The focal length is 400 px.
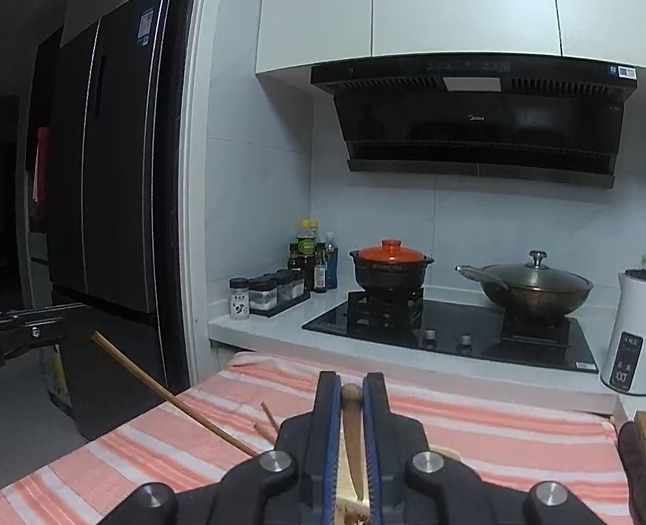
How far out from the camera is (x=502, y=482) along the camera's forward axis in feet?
1.633

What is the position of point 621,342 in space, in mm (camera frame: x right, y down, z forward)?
(591, 155, 622)

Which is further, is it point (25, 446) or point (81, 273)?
point (25, 446)

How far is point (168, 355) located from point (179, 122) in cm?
65.2

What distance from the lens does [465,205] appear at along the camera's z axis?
50.09 inches

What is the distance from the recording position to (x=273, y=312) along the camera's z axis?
1163mm

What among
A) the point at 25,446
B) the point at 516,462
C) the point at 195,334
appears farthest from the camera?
the point at 25,446

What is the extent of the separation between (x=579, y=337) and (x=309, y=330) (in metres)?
0.747

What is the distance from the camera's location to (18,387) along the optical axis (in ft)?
6.415

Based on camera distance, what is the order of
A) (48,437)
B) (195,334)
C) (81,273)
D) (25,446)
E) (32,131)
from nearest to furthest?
(195,334) < (81,273) < (25,446) < (48,437) < (32,131)

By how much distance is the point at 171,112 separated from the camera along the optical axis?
37.39 inches

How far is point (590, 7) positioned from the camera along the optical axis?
2.217 ft

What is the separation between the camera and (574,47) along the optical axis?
2.371 feet

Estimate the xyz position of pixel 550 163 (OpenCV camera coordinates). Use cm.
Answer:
(67.4, -30.4, 103.3)

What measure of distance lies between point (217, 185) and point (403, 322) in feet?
2.071

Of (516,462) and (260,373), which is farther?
(260,373)

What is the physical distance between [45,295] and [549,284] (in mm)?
2725

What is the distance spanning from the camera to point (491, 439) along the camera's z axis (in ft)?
2.012

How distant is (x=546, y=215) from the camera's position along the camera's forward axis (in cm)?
114.9

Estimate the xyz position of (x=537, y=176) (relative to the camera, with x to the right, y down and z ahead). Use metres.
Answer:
(0.690, -0.284, 1.145)

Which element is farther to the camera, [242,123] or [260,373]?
[242,123]

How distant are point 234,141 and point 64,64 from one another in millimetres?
1020

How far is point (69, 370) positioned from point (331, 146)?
1.523 m
